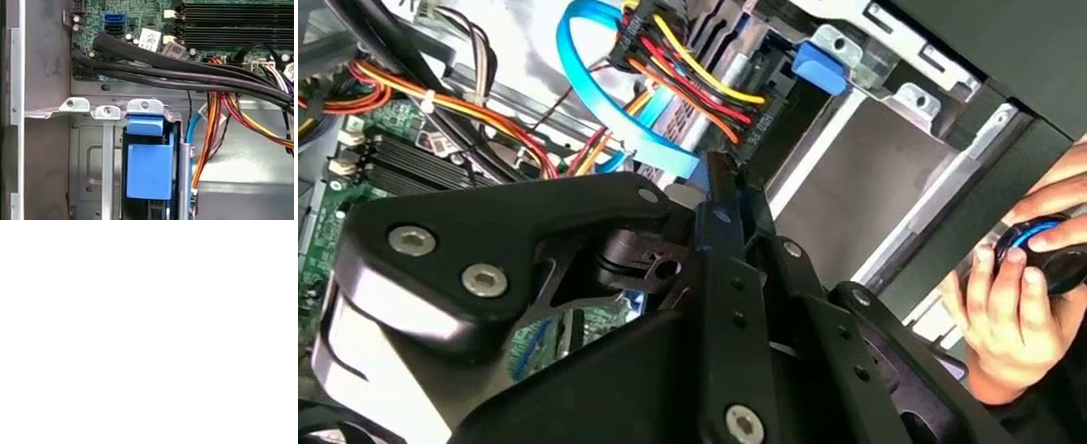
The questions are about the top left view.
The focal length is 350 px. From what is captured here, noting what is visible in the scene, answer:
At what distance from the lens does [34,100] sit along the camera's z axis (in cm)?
24.5

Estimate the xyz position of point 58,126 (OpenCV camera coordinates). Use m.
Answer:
(-0.075, 0.014, 0.297)

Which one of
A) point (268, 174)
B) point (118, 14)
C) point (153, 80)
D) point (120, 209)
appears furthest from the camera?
point (268, 174)

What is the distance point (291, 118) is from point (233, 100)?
4.5 centimetres

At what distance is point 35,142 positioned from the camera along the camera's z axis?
244 mm

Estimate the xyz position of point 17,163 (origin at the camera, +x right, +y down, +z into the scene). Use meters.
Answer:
(-0.061, 0.025, 0.165)

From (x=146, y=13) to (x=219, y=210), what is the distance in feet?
0.625

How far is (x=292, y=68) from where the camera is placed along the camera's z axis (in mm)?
288

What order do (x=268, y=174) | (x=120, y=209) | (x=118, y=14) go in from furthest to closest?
(x=268, y=174), (x=118, y=14), (x=120, y=209)

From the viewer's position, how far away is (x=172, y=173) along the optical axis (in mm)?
171

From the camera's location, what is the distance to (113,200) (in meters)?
0.178

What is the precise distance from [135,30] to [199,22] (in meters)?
0.055

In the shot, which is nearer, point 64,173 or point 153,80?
point 153,80

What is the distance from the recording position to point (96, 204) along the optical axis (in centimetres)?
33.2

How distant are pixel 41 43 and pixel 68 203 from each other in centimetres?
15.1

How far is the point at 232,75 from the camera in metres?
0.243

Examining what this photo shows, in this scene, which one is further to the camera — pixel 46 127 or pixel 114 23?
pixel 114 23

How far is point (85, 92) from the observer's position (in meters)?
0.322

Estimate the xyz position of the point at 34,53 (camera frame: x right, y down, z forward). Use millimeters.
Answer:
(-78, -39, 242)

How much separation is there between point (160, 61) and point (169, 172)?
9.3 cm

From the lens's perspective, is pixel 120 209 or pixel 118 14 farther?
pixel 118 14

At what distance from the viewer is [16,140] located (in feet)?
0.541

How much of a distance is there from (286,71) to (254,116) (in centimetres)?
5.3
